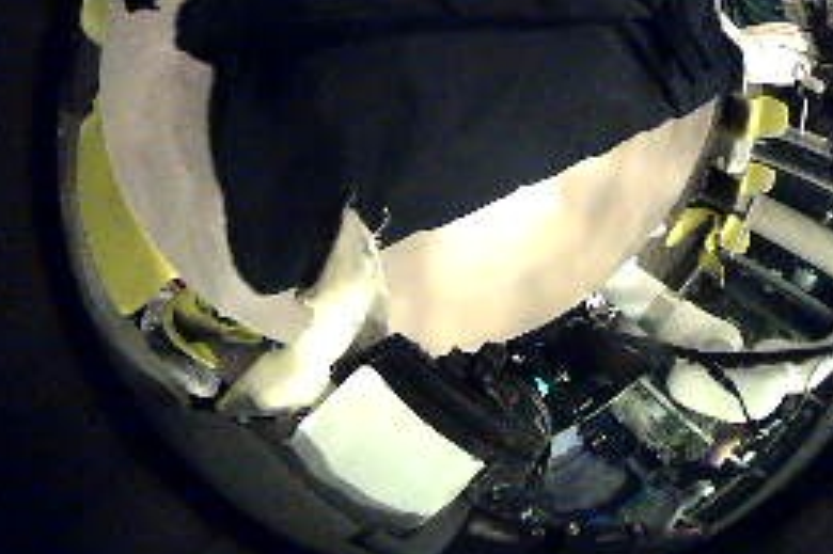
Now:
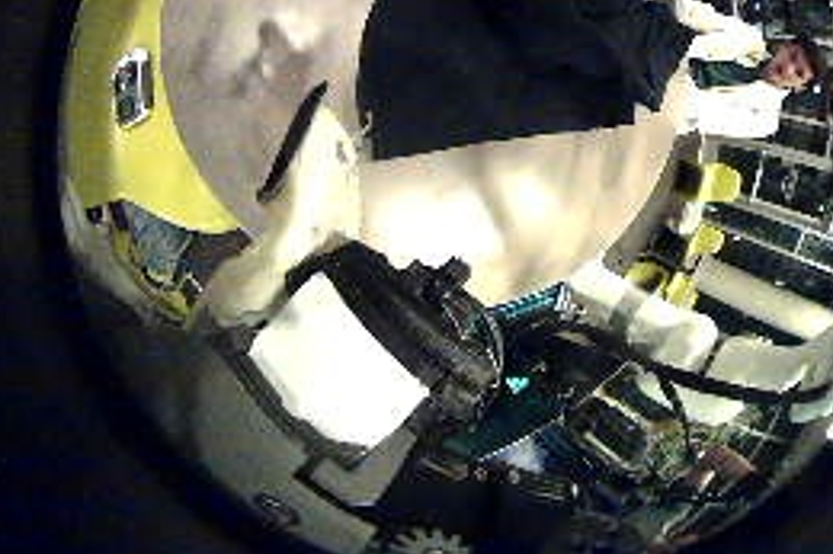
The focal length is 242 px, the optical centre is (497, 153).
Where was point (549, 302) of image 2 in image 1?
[579, 303]
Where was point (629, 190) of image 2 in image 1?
[659, 192]
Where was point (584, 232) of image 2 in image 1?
[602, 255]
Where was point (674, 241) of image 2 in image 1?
[724, 182]
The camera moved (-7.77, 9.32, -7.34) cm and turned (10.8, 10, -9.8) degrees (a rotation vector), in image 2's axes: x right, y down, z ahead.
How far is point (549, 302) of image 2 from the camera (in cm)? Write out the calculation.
Same point in image 1: (579, 303)
Lens distortion: too large to triangulate
Depth by eye: about 47.0 cm
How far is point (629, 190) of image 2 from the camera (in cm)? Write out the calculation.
Same point in image 1: (659, 192)
Lens distortion: too large to triangulate
Depth by eye: about 42.6 cm
